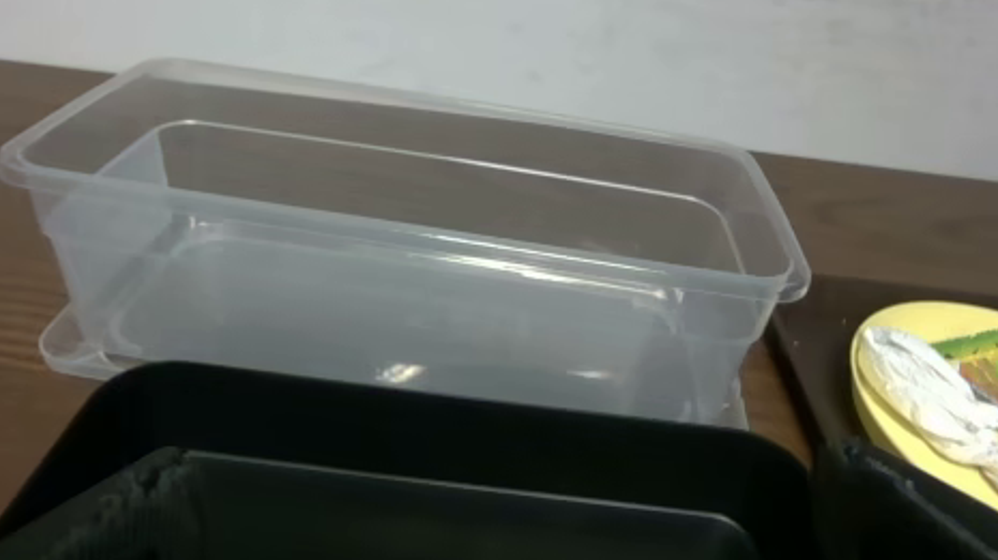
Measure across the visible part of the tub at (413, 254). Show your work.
Actual size ≈ 29.7 cm
Opposite edges: (35, 211), (808, 269)
Size in the image = √((808 - 35)² + (269 - 211)²) = 775 px
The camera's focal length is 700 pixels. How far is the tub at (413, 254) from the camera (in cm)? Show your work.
Distance = focal length × actual size / size in the image = 700 × 29.7 / 775 = 26.8 cm
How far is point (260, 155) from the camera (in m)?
0.38
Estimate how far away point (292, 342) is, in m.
0.29
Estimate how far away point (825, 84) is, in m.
0.58
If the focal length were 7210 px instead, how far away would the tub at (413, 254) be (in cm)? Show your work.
Distance = focal length × actual size / size in the image = 7210 × 29.7 / 775 = 276.3 cm
